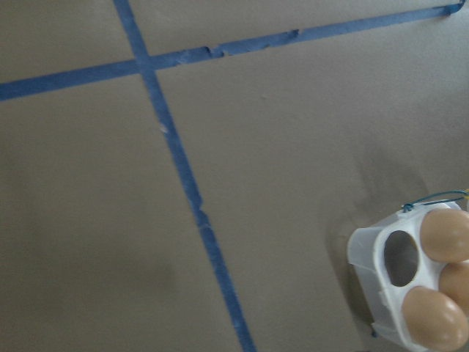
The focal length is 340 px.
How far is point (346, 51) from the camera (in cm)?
30.1
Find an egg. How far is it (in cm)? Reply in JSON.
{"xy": [445, 226], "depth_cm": 25.8}
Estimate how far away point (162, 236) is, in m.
0.22
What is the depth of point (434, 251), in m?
0.26
